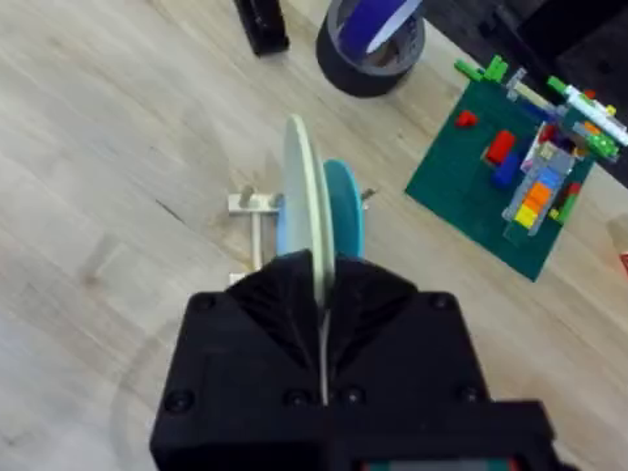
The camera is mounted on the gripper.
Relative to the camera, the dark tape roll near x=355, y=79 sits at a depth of 43.2 cm.
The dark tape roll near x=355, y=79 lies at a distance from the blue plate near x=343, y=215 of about 15.7 cm.
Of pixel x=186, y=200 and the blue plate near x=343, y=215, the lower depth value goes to the blue plate near x=343, y=215.
